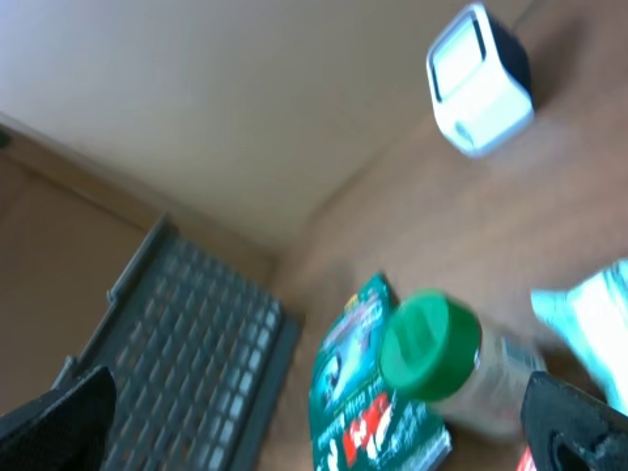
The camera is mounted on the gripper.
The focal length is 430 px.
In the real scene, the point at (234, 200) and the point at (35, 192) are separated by 47.1 centimetres, point to point.
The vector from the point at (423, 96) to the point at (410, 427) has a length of 51.3 centimetres.
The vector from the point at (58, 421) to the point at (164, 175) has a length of 102.0 centimetres.
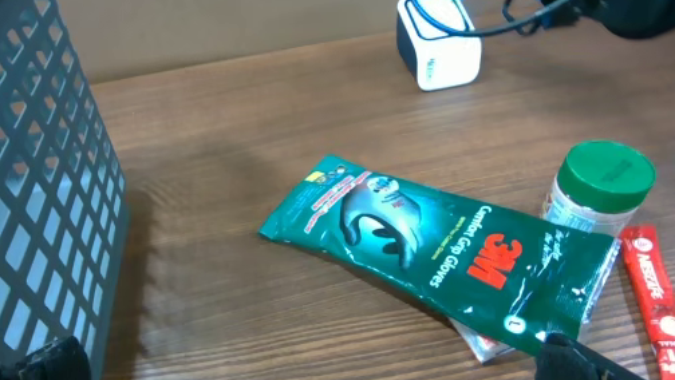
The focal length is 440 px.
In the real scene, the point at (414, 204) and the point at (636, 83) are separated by 38.8 centimetres, point to point.
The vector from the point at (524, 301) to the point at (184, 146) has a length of 43.3 centimetres.
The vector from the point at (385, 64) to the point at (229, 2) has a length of 25.4 centimetres.
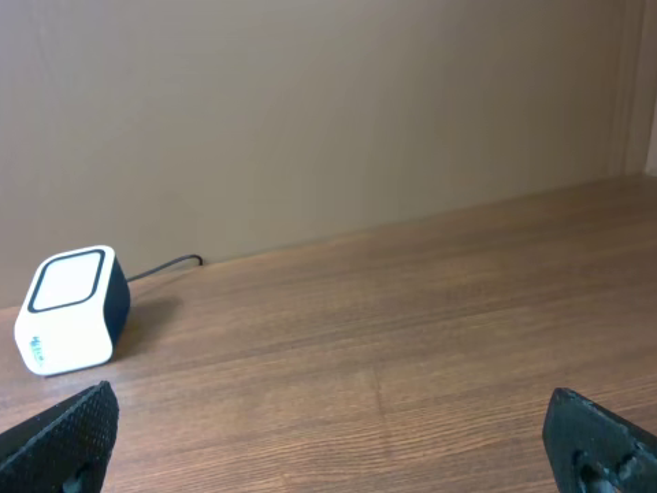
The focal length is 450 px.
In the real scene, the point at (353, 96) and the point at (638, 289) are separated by 37.5 centimetres, point to point.
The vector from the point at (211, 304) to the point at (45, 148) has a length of 28.2 centimetres.
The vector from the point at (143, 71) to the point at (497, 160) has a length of 47.2 centimetres.
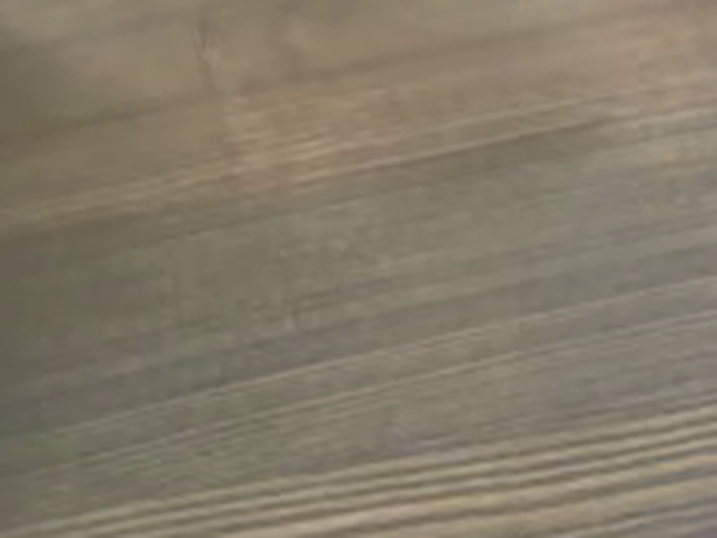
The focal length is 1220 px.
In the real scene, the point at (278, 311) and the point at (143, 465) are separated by 7.2 centimetres, point to point.
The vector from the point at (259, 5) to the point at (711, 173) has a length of 19.5 centimetres.
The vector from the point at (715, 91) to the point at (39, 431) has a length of 28.9 centimetres.
